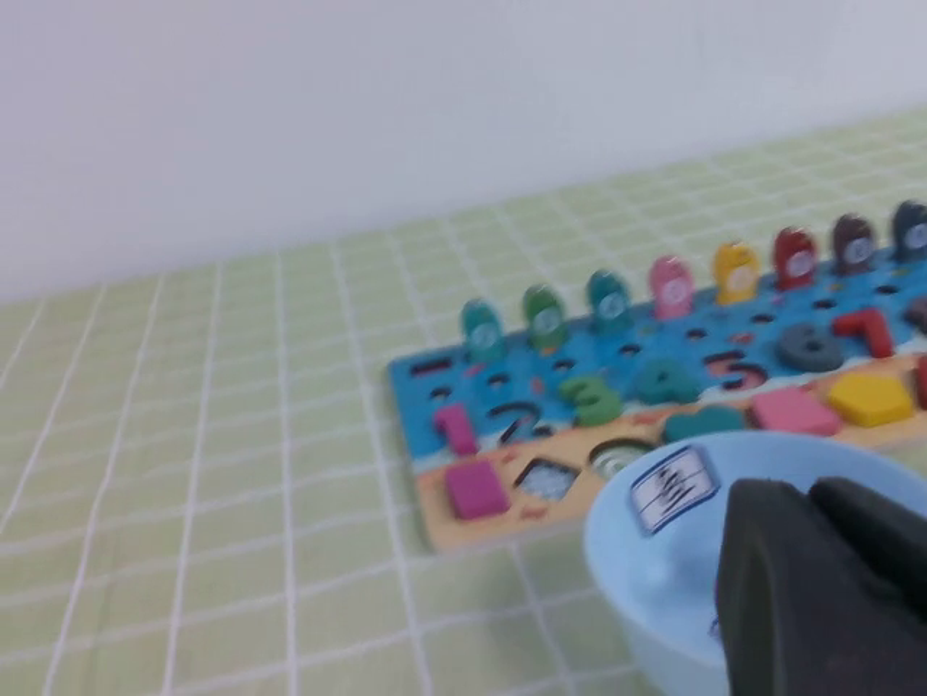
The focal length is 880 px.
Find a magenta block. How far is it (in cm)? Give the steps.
Pixel: (478, 493)
Edge pixels: (449, 498), (501, 482)
Size in pixels = √((501 − 449)² + (498 − 482)²) = 54 px
Physical size ≈ 2.4 cm
Depth = focal length × physical size / size in pixels = 880 × 2.4 / 54 = 39.1 cm
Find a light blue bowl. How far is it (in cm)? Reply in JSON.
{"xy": [655, 579], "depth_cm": 33.6}
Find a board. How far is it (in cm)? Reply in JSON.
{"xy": [519, 421], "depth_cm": 44.9}
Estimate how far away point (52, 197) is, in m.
0.702
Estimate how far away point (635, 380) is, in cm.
46.3
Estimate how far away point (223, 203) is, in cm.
72.8
